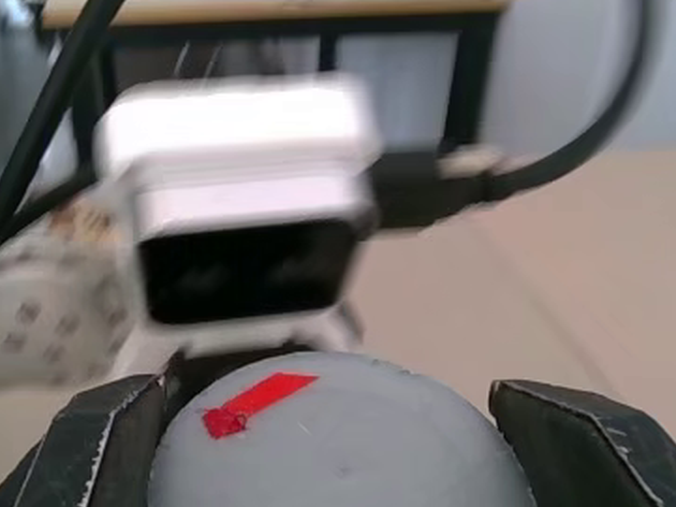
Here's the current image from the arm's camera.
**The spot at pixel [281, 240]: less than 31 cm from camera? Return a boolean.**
True

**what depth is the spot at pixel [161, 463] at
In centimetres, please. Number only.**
8.8

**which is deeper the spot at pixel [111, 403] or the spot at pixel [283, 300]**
spot at pixel [283, 300]

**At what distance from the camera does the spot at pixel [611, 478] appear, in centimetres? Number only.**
7.4

